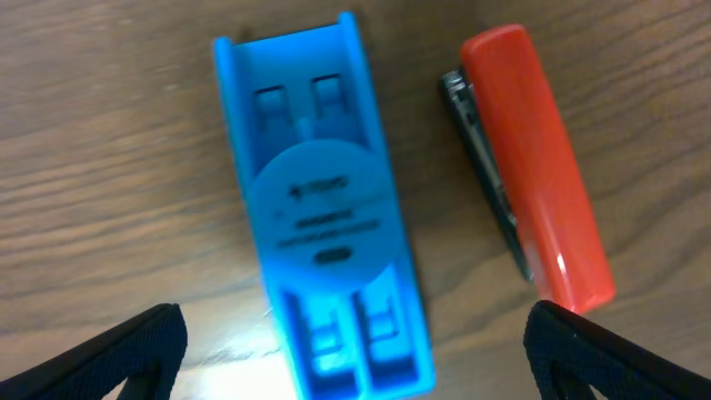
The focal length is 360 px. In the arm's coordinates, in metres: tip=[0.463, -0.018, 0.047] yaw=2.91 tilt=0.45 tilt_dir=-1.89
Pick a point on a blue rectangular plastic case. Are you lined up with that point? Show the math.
Blue rectangular plastic case: pixel (322, 222)
Going straight down, the gripper lands at: (348, 300)
Gap right in the image ≈ -0.009 m
Gap up in the image ≈ 0.028 m
Image right, in the arm's axes = (cos(yaw), sin(yaw)) = (cos(2.91), sin(2.91)) = (-0.973, 0.230)
Image up, in the arm's axes = (-sin(yaw), cos(yaw)) = (-0.230, -0.973)
Move = gap right × image right + gap up × image up = -0.009 × (-0.973, 0.230) + 0.028 × (-0.230, -0.973) = (0.002, -0.029) m
New position = tip + move = (0.463, -0.018) + (0.002, -0.029) = (0.465, -0.047) m
Length of the move = √(0.002² + (-0.029)²) = 0.029 m
Lined up (within 0.02 m)? 0.029 ≥ 0.02, so no
